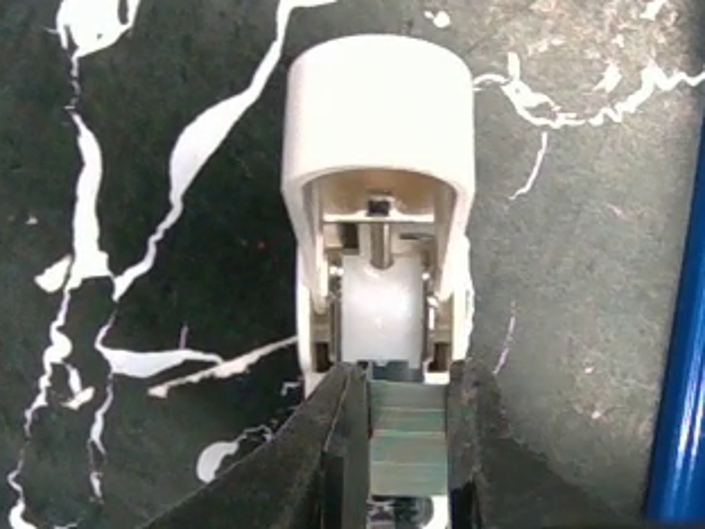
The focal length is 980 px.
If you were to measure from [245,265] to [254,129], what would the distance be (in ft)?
0.081

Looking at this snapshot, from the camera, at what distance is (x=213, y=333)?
0.184 m

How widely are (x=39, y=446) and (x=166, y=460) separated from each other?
0.023 m

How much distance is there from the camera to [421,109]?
0.107 meters

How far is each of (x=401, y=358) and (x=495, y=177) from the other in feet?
0.141

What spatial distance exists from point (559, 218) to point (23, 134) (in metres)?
0.096

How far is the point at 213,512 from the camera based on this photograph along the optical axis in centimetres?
9.0

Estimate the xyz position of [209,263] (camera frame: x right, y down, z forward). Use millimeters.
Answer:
(-25, 0, 182)

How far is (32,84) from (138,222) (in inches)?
1.16

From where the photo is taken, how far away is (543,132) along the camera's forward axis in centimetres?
17.5

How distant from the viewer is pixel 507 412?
0.610ft

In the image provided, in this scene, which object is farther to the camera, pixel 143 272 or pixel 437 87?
pixel 143 272

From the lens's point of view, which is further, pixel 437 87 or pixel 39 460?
pixel 39 460

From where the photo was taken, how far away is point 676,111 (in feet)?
0.568

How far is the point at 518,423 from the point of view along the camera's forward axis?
0.186 metres

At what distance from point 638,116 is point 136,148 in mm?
90

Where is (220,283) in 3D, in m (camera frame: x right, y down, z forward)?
(-0.023, 0.004, 0.182)

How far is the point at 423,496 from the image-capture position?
0.543 ft

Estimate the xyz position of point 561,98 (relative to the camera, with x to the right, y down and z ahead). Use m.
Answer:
(0.038, -0.030, 0.173)

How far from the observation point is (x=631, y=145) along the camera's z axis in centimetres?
17.5

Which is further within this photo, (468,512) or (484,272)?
(484,272)
